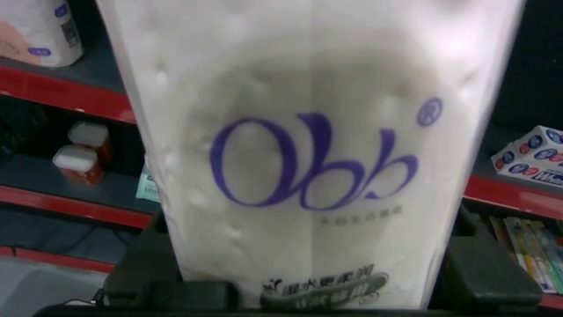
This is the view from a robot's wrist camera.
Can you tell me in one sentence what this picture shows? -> A white package with a large brand logo is held up close to the camera, with store-like shelves of assorted goods behind it.
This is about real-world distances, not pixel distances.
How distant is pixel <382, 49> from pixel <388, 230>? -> roughly 36 mm
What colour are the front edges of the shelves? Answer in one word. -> Red
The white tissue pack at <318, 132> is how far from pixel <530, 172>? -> roughly 579 mm
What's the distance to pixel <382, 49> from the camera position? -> roughly 44 mm
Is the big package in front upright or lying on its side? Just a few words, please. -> Upright
